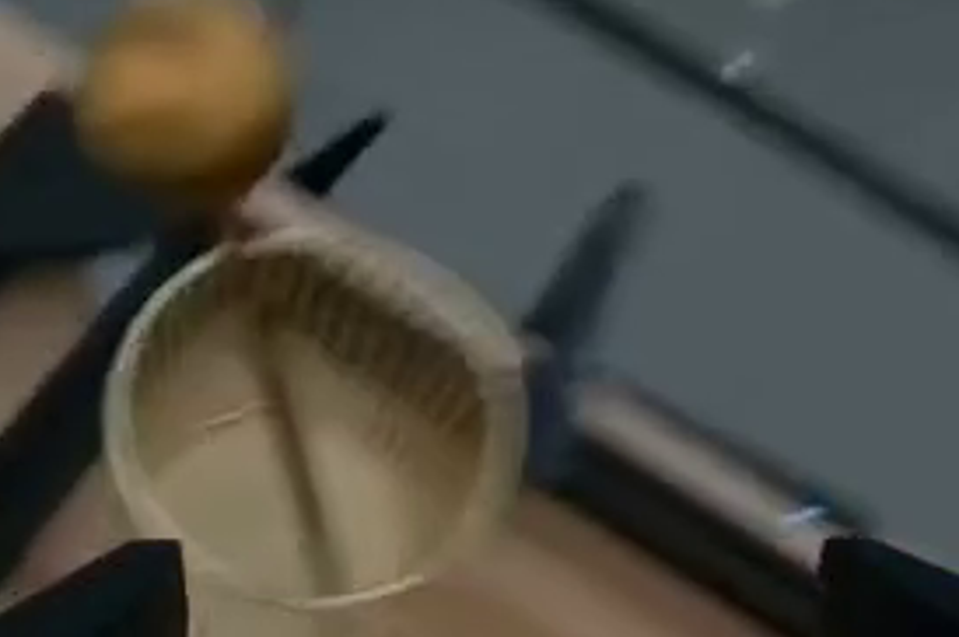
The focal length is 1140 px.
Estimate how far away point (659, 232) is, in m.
1.400
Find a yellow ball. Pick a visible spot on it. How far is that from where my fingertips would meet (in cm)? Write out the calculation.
Where the fingertips would meet: at (522, 593), depth ≈ 11.0 cm
Yellow ball: at (190, 89), depth ≈ 20.7 cm
Ahead = object depth - fingertip depth = 20.7 - 11.0 = 9.7 cm
Right of the fingertips ≈ -5.2 cm
Down from the fingertips ≈ -7.5 cm
Straight-line distance = sqrt(ahead^2 + right^2 + down^2) = sqrt(9.7^2 + (-5.2)^2 + (-7.5)^2) = 13.3 cm
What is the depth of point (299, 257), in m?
0.311
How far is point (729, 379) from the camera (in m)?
1.335
